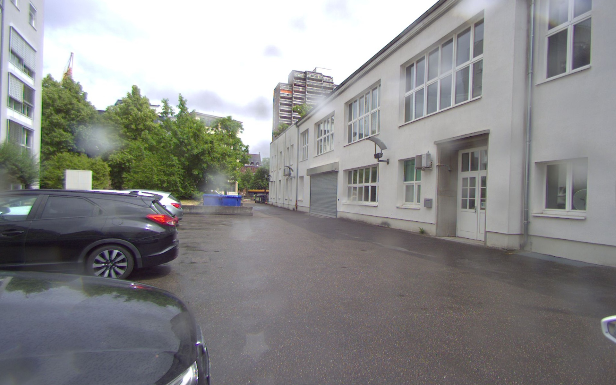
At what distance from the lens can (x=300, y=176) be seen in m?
31.9

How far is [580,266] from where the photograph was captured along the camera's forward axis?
8.00 meters

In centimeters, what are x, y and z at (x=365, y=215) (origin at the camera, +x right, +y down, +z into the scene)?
(308, 112, 1771)

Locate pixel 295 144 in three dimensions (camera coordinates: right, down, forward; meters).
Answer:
(-1.47, -4.90, 32.31)

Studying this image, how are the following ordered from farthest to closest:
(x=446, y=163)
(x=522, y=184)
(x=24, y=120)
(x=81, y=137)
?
(x=81, y=137) > (x=24, y=120) > (x=446, y=163) > (x=522, y=184)

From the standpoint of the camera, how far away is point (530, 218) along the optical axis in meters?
9.12

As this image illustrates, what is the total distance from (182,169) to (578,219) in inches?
1049

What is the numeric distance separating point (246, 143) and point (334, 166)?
40476 millimetres

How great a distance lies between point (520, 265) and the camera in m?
9.21

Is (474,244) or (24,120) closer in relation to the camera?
(474,244)

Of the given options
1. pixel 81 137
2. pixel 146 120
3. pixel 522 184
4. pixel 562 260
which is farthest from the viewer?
pixel 146 120

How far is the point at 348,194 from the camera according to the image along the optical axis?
2128cm

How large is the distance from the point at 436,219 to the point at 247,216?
36.1ft

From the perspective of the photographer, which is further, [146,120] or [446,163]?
[146,120]

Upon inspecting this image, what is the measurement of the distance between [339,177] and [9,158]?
16.4 meters

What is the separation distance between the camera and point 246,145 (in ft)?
194

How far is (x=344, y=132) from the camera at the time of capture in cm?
2111

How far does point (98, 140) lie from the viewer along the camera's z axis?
35.4 meters

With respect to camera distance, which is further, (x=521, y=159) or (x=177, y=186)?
(x=177, y=186)

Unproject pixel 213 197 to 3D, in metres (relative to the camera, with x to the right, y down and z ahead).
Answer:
(-7.15, 0.20, 23.21)

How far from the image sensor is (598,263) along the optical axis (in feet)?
24.2

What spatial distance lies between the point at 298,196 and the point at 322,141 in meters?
7.75

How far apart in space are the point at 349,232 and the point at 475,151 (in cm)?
543
